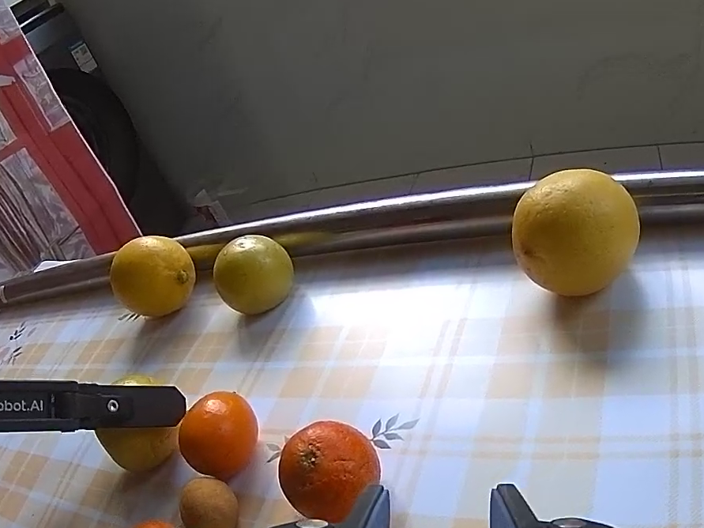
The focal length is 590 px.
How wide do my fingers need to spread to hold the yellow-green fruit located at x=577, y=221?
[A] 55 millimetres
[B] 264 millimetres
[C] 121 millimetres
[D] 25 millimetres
A
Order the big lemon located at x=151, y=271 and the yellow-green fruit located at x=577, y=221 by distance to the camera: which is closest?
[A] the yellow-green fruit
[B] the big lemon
A
